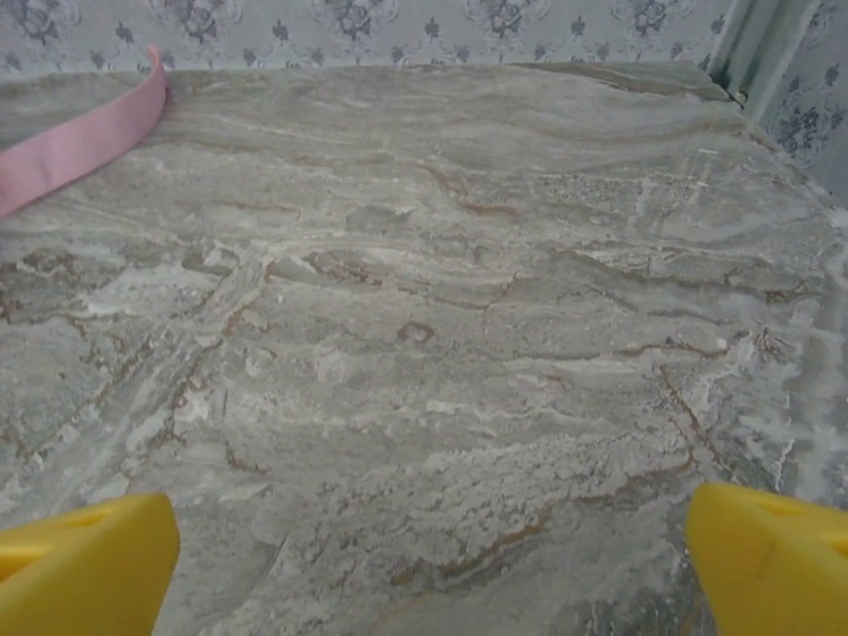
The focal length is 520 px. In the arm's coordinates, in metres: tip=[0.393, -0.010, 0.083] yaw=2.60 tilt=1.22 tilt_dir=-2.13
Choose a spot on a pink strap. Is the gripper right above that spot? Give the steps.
Pink strap: pixel (69, 151)
Where the gripper would land: (428, 619)
Gap right in the picture: about -0.190 m
Gap up in the picture: about 0.221 m
Picture right, in the arm's axes = (cos(yaw), sin(yaw)) = (cos(2.60), sin(2.60)) = (-0.857, 0.516)
Picture up, in the arm's axes = (-sin(yaw), cos(yaw)) = (-0.516, -0.857)
Move = gap right * picture right + gap up * picture up = -0.190 * (-0.857, 0.516) + 0.221 * (-0.516, -0.857) = (0.049, -0.287) m
Goal = tip + move = (0.393, -0.010) + (0.049, -0.287) = (0.442, -0.297) m
Length of the move = sqrt(0.049^2 + (-0.287)^2) = 0.291 m
Lined up (within 0.02 m)? 0.291 >= 0.02, so no
